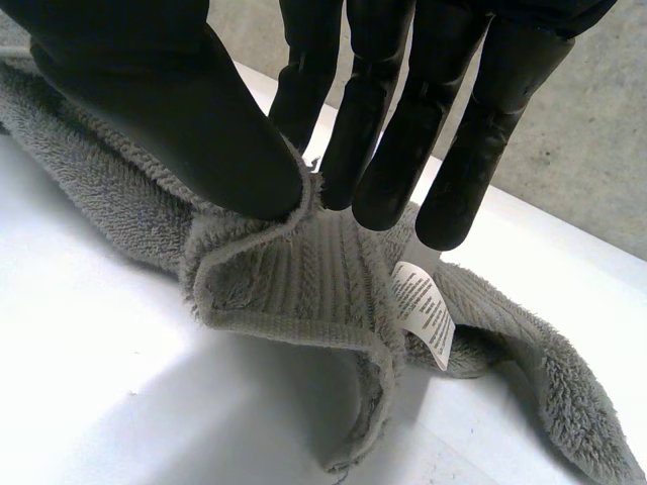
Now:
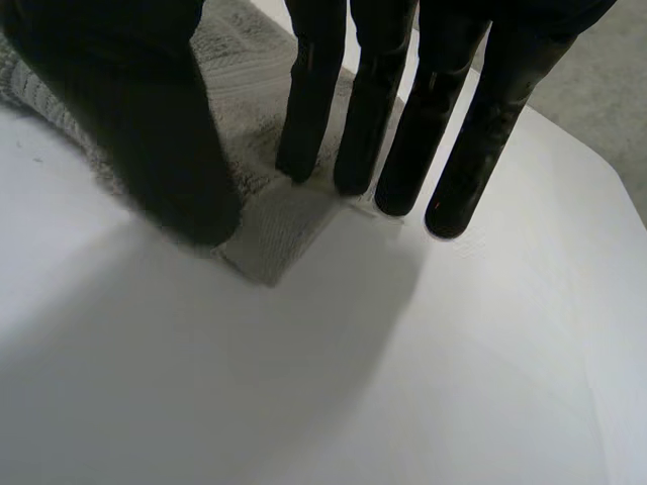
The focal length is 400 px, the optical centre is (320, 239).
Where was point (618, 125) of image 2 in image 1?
out of view
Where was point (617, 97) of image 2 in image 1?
out of view
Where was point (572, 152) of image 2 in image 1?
out of view
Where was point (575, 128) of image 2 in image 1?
out of view
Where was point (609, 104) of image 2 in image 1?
out of view
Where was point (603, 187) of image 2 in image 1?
out of view
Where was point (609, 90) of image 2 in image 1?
out of view
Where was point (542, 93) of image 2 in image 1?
out of view
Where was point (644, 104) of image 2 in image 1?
out of view
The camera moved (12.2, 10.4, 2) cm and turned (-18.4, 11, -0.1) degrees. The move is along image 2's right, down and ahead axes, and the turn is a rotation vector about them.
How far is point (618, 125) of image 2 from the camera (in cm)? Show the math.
Same point in image 1: out of view, so can't triangulate
Depth by eye ~ 56.0 cm
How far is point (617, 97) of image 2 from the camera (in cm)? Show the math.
Same point in image 1: out of view, so can't triangulate
Depth by eye ~ 54.4 cm
